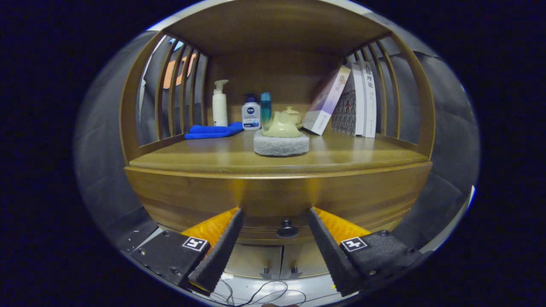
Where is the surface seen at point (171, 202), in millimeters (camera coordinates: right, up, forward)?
(-144, -74, 135)

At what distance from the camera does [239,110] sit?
448 mm

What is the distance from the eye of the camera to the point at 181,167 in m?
0.13

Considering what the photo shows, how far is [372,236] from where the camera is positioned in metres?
0.06

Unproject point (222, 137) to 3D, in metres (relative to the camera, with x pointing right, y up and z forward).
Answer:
(-0.136, 0.052, 0.319)

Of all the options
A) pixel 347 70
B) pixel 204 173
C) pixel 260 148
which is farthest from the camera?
pixel 347 70

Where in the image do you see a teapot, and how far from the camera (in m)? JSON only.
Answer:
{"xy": [281, 124], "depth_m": 0.167}

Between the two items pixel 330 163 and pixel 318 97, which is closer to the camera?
pixel 330 163

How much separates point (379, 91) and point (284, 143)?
334 millimetres

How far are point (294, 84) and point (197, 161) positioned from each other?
1.407ft

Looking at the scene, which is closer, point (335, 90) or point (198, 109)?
point (335, 90)

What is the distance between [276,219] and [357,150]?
6.34 inches

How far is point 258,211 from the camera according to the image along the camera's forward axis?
0.14 metres

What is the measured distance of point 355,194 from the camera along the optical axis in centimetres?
13.4

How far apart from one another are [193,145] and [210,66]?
1.311 ft

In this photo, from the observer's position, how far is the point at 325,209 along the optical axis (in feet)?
0.46

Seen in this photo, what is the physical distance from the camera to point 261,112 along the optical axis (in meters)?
0.42

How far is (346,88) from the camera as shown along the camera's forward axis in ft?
1.03
